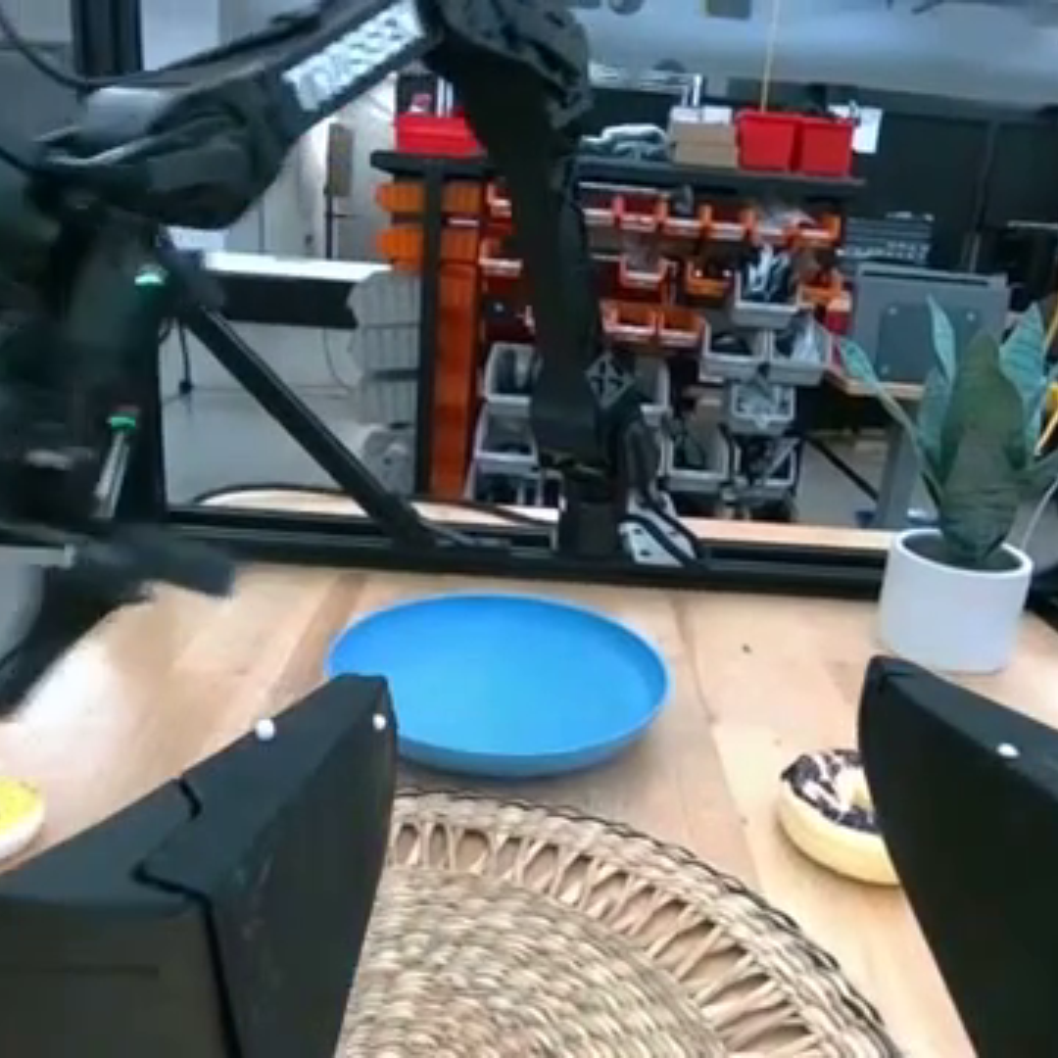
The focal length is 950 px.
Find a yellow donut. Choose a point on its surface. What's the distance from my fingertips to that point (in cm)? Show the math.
Where the fingertips would meet: pixel (632, 696), depth ≈ 10.9 cm
Yellow donut: pixel (824, 806), depth ≈ 44.0 cm
Ahead = object depth - fingertip depth = 44.0 - 10.9 = 33.1 cm
Right of the fingertips ≈ 12.1 cm
Down from the fingertips ≈ 10.8 cm
Distance = √(ahead² + right² + down²) = √(33.1² + 12.1² + 10.8²) = 36.9 cm
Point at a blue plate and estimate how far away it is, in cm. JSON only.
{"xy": [530, 686], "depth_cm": 57.0}
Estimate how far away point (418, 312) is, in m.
2.46
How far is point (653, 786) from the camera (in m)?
0.49
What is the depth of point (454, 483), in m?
2.55
